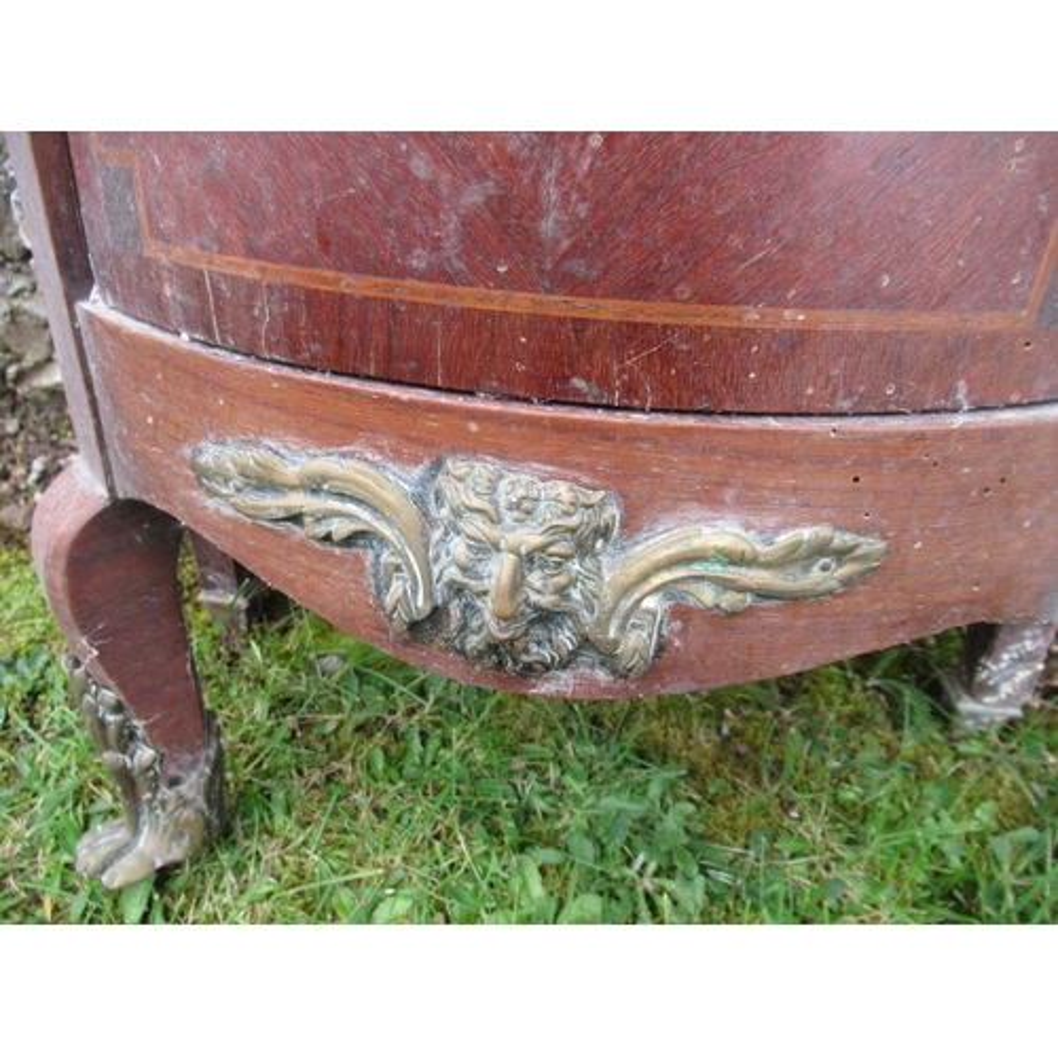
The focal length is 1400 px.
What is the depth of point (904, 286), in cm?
38.8
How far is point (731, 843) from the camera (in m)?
0.64
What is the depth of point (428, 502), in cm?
42.9
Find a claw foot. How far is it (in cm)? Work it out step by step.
Position in the image: (144, 794)
Endpoints: (77, 663), (166, 864)
Size in pixels = √((166 − 77)² + (864 − 663)²) = 220 px
Physical size ≈ 9.2 cm
Distance = focal length × physical size ÷ size in pixels = 1400 × 9.2 ÷ 220 = 58.5 cm
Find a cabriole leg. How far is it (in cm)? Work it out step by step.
Position in the image: (132, 673)
Endpoints: (77, 462), (170, 860)
Size in pixels = √((170 − 77)² + (860 − 462)²) = 409 px
Physical size ≈ 16.3 cm
Distance = focal length × physical size ÷ size in pixels = 1400 × 16.3 ÷ 409 = 55.8 cm
